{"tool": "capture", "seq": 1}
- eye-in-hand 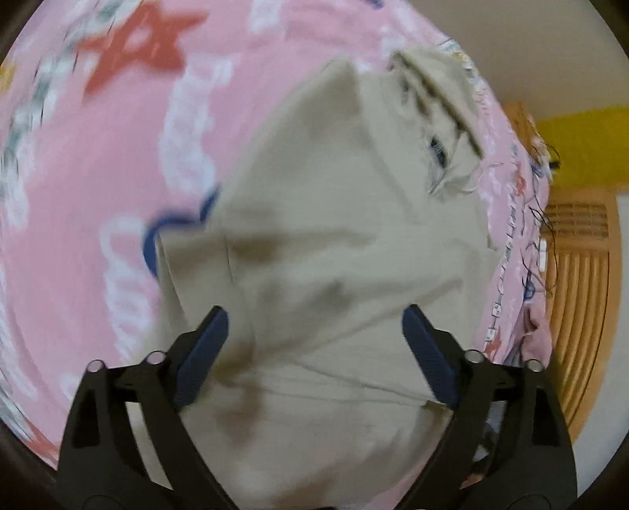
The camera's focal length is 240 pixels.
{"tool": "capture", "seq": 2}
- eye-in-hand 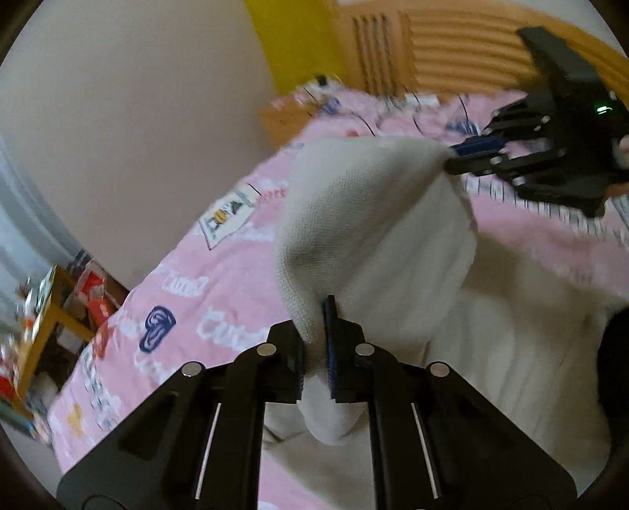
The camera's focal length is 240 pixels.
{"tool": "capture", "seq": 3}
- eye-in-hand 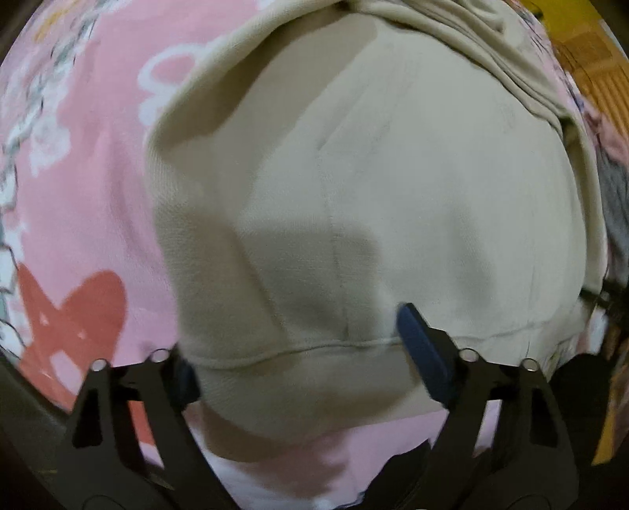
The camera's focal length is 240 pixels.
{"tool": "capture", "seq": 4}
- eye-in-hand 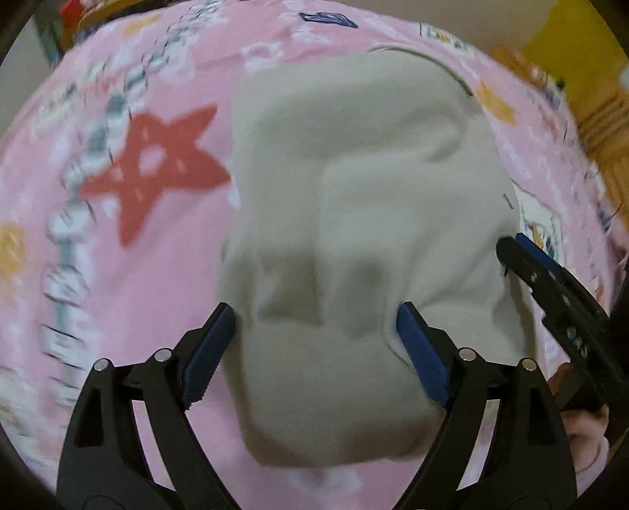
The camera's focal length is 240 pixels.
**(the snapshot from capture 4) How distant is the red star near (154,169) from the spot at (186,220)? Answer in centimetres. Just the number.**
6.7

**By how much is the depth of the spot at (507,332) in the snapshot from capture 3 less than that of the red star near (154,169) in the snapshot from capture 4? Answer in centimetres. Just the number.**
3.9

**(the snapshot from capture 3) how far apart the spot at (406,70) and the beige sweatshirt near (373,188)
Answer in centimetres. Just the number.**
11.6

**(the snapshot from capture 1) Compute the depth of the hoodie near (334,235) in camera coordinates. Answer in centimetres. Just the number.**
26.2

